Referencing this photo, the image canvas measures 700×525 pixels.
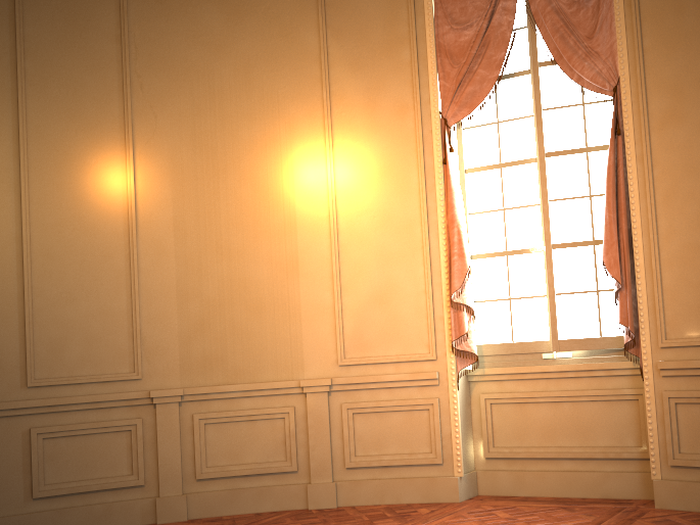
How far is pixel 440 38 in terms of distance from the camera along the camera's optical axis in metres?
6.36

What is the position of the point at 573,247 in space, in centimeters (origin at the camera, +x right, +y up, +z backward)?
(148, 10, -590)

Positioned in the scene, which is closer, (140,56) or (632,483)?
(632,483)

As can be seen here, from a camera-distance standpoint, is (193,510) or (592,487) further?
(193,510)

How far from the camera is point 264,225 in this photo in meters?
6.51

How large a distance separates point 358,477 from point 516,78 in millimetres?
2997

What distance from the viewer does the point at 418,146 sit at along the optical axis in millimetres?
6340

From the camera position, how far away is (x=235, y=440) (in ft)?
20.9

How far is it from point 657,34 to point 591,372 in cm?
219

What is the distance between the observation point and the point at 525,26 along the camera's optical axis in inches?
246

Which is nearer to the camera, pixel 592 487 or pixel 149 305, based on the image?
pixel 592 487

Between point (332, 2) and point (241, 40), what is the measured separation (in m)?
0.71

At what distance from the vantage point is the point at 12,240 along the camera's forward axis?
20.2 ft

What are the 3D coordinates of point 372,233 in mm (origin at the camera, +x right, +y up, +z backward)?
(161, 205, -6409)

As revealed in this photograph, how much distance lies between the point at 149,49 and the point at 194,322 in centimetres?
194

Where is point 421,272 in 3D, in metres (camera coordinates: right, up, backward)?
(0.50, -0.07, -6.28)

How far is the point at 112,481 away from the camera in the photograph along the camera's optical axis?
6.19 m

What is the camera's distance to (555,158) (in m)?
5.99

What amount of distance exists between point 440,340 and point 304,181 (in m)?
1.50

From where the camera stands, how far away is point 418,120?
250 inches

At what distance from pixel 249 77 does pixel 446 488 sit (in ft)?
10.5
